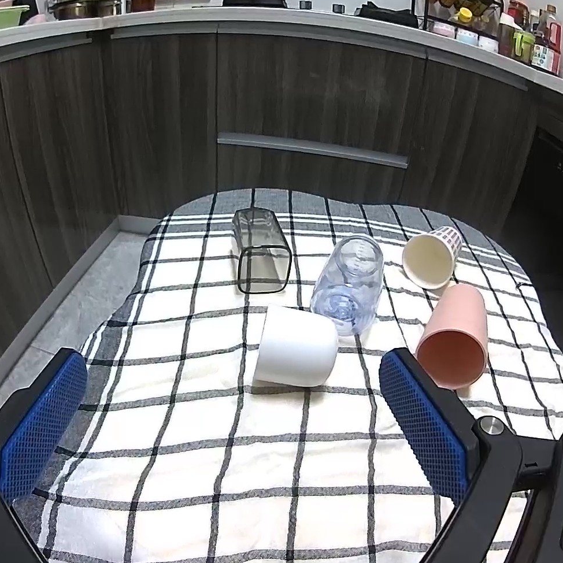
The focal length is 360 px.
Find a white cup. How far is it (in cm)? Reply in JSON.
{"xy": [299, 341], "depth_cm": 27.7}
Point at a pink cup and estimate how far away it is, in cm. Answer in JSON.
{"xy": [454, 344], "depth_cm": 30.5}
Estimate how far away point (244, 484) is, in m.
0.228
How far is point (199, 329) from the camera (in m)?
0.363
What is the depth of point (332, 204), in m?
0.597
